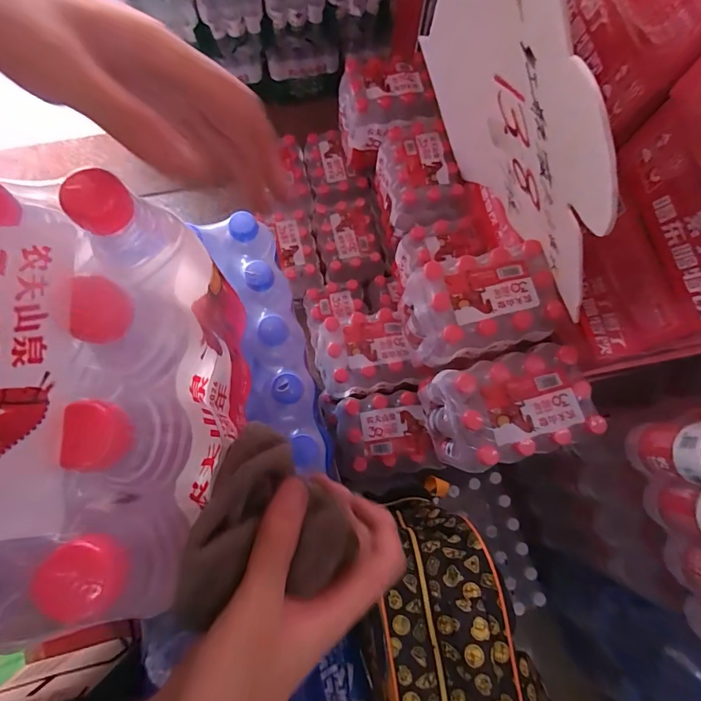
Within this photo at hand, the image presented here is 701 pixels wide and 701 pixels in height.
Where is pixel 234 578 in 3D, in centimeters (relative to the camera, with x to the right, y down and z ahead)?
(-5.8, 11.4, 20.9)

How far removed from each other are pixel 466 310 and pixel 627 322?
234 millimetres

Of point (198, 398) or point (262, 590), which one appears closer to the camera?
point (262, 590)

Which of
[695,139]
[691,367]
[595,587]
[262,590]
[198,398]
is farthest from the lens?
[691,367]

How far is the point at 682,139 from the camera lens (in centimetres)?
47.7

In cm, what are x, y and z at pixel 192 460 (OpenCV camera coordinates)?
(-9.3, 6.5, 24.7)

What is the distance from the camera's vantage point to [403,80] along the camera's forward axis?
41.71 inches

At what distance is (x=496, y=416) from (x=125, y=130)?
0.62 meters

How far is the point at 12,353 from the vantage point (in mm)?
193

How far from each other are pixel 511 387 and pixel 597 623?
2.089ft

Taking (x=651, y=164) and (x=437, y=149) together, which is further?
(x=437, y=149)

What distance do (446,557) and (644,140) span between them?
578 millimetres

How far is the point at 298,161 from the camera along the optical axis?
1.27 metres

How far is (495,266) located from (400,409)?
351mm

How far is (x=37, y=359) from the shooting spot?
0.20 meters

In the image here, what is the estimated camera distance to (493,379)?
0.69 meters

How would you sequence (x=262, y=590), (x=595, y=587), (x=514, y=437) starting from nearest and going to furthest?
1. (x=262, y=590)
2. (x=514, y=437)
3. (x=595, y=587)

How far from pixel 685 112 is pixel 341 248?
825 mm

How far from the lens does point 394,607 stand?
488 mm

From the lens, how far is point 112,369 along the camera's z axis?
216 mm

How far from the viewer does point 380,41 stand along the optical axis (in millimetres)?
1326

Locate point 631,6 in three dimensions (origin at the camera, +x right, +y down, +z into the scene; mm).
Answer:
(337, -412, 501)

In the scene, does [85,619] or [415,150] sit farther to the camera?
[415,150]
